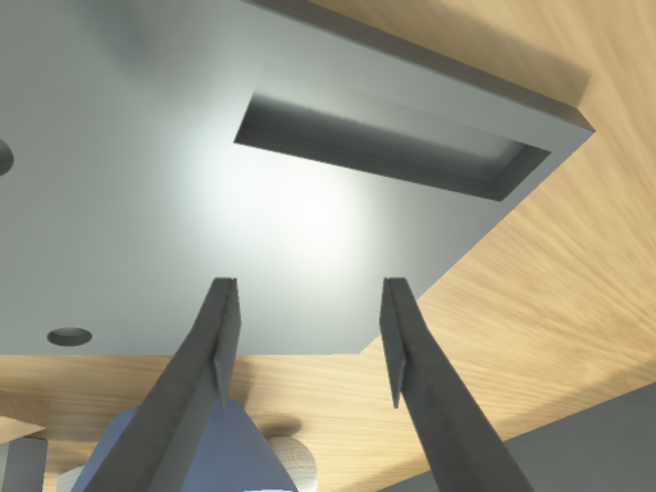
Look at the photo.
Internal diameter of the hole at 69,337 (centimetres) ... 1.7 centimeters
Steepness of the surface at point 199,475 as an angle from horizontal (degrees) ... 67 degrees
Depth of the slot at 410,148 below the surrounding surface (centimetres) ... 1.1 centimeters
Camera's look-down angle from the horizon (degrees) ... 35 degrees
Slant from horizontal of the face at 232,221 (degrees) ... 0 degrees
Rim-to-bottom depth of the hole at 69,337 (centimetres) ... 0.5 centimeters
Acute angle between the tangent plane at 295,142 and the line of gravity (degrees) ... 0 degrees
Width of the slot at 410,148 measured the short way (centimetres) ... 2.7 centimeters
